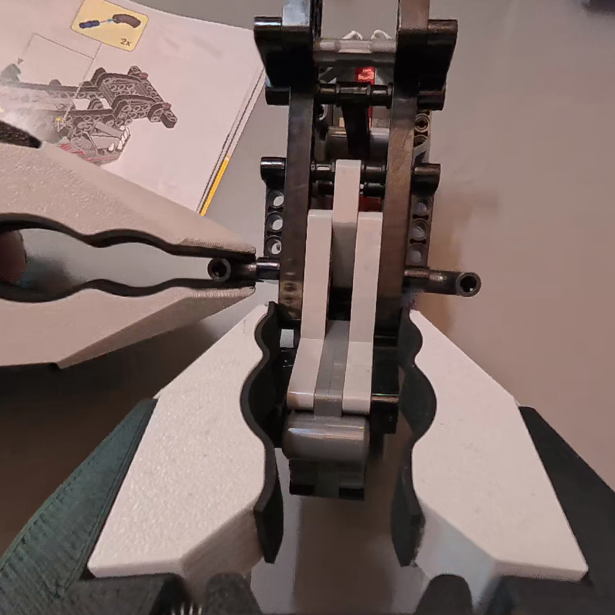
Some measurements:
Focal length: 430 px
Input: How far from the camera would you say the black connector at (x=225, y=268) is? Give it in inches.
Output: 6.0 inches
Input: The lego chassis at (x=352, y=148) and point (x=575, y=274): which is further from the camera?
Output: point (x=575, y=274)
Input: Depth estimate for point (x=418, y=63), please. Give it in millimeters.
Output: 133 millimeters
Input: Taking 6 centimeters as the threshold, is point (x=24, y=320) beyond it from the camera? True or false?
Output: true
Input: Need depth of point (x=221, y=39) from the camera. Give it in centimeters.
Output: 26.8 centimeters
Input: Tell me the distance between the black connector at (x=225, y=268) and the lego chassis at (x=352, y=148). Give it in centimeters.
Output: 6.3 centimeters
